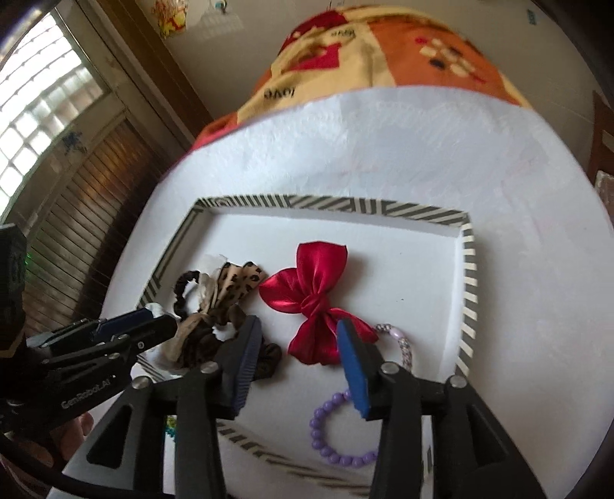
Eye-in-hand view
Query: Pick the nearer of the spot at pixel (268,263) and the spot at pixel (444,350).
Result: spot at pixel (444,350)
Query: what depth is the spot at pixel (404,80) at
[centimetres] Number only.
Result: 23.0
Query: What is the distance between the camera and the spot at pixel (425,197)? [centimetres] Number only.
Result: 21.9
